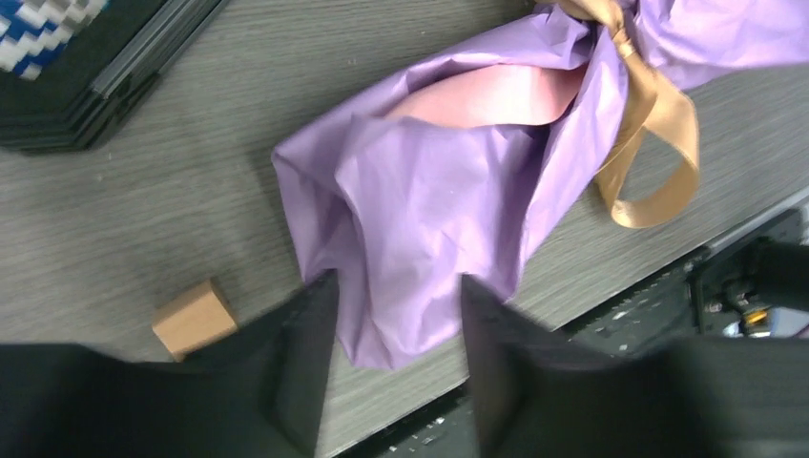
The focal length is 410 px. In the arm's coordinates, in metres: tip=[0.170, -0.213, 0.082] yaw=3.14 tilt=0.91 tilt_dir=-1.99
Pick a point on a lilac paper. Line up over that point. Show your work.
Lilac paper: pixel (423, 202)
Spot straight below the gripper: (383, 276)
Gap right in the image ≈ 0.017 m
Gap up in the image ≈ 0.028 m
Image right, in the arm's axes = (cos(yaw), sin(yaw)) = (cos(3.14), sin(3.14)) = (-1.000, 0.002)
Image up, in the arm's axes = (-sin(yaw), cos(yaw)) = (-0.002, -1.000)
Move = gap right × image right + gap up × image up = 0.017 × (-1.000, 0.002) + 0.028 × (-0.002, -1.000) = (-0.017, -0.028) m
Goal = tip + move = (0.170, -0.213) + (-0.017, -0.028) = (0.153, -0.241) m
Distance to move = √((-0.017)² + (-0.028)²) = 0.033 m
Lined up before the move (within 0.02 m)? 0.033 ≥ 0.02, so no
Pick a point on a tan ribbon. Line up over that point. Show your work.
Tan ribbon: pixel (658, 110)
Spot straight below the gripper: (383, 276)
Gap right in the image ≈ 0.175 m
Gap up in the image ≈ 0.081 m
Image right, in the arm's axes = (cos(yaw), sin(yaw)) = (cos(3.14), sin(3.14)) = (-1.000, 0.002)
Image up, in the arm's axes = (-sin(yaw), cos(yaw)) = (-0.002, -1.000)
Move = gap right × image right + gap up × image up = 0.175 × (-1.000, 0.002) + 0.081 × (-0.002, -1.000) = (-0.175, -0.081) m
Goal = tip + move = (0.170, -0.213) + (-0.175, -0.081) = (-0.005, -0.294) m
Distance to move = √((-0.175)² + (-0.081)²) = 0.193 m
Lined up before the move (within 0.02 m)? 0.193 ≥ 0.02, so no
